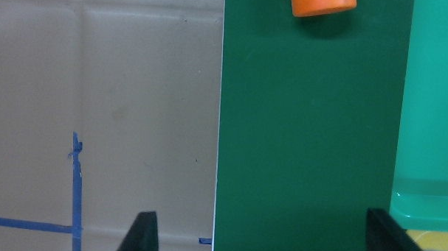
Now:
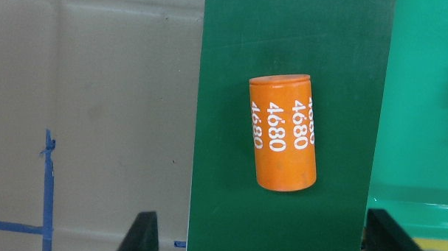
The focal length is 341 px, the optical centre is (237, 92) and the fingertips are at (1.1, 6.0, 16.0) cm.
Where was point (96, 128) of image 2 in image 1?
[121, 129]
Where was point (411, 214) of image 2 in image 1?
[435, 208]
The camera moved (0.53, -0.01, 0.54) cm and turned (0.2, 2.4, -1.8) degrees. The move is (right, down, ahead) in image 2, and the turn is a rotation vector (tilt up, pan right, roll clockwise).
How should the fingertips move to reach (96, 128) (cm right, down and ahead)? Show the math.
In image 1: (121, 129)
Lens distortion: small
With the camera's turn undone = (121, 129) rotated by (-0.2, -2.4, 1.8) degrees = (104, 127)
Disparity in x = 104 − 96 = 8 px, too small to triangulate
Depth ≈ 35.3 cm
Right of the camera = (x − centre x) × depth ÷ focal length = (96 − 237) × 35.3 ÷ 341 = -14.6 cm
Down from the camera = (y − centre y) × depth ÷ focal length = (128 − 92) × 35.3 ÷ 341 = 3.7 cm
From the fingertips = (right, down, depth) − fingertips = (-14.6, 3.7, 35.3) − (1.1, 6.0, 16.0) = (-15.7, -2.3, 19.3) cm
Between the fingers? no
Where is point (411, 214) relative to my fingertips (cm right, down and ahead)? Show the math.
In image 1: (435, 208)
Lens distortion: small
With the camera's turn undone = (435, 208) rotated by (-0.2, -2.4, 1.8) degrees = (413, 212)
Disparity in x = 413 − 411 = 2 px, too small to triangulate
Depth ≈ 33.9 cm
Right of the camera = (x − centre x) × depth ÷ focal length = (411 − 237) × 33.9 ÷ 341 = 17.3 cm
Down from the camera = (y − centre y) × depth ÷ focal length = (214 − 92) × 33.9 ÷ 341 = 12.1 cm
From the fingertips = (right, down, depth) − fingertips = (17.3, 12.1, 33.9) − (1.1, 6.0, 16.0) = (16.2, 6.1, 17.9) cm
Between the fingers? no
